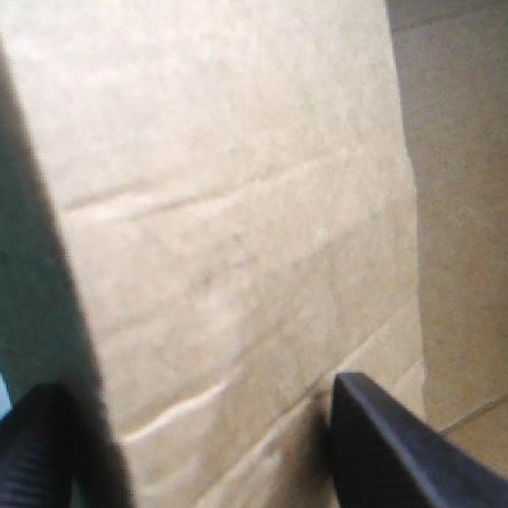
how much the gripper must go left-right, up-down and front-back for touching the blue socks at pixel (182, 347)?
not in frame

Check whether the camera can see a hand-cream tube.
no

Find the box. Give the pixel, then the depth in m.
(238, 237), 0.110 m

